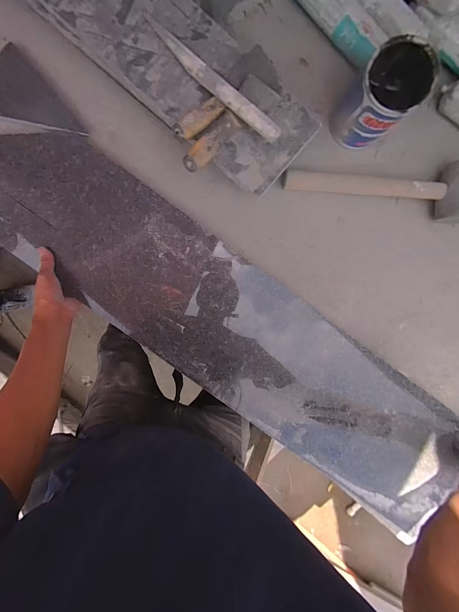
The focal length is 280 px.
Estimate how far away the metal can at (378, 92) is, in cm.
45.4
